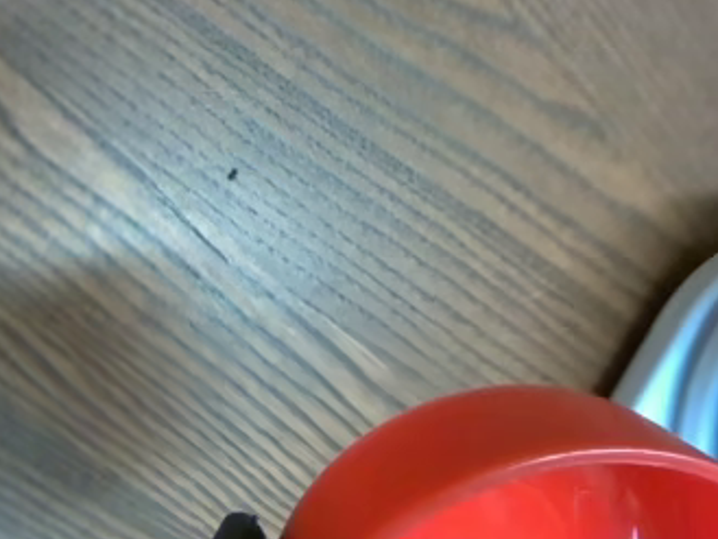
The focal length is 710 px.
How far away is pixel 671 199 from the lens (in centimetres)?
28.2

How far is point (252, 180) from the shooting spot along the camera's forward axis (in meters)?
0.203

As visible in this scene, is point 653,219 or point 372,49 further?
point 653,219

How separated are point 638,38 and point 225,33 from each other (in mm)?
156

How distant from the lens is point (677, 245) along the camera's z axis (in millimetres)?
285

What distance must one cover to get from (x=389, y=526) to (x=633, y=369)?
0.212 meters

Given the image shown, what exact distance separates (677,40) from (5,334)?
0.835ft

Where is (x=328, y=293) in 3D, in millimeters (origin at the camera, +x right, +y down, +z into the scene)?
(-10, 7, 216)

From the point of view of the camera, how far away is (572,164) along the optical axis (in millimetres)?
258

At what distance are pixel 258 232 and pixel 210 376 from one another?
4.4 centimetres

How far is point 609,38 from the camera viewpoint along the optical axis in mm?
263

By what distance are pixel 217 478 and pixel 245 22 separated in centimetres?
13.1

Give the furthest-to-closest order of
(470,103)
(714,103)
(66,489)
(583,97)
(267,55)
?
(714,103)
(583,97)
(470,103)
(267,55)
(66,489)

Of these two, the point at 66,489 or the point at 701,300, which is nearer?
the point at 66,489

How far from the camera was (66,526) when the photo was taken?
0.600 ft

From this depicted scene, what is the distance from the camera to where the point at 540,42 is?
24.8 cm

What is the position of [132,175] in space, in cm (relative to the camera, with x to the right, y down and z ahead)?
(-6.1, -2.5, 18.7)

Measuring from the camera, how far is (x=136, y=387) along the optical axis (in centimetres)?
19.0

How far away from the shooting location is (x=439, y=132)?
231mm

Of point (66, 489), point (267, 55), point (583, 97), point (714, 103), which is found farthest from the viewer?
point (714, 103)

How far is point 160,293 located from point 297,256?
4.2 cm

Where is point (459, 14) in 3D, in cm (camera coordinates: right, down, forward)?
(3.1, -8.1, 23.3)

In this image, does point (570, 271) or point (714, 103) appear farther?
point (714, 103)
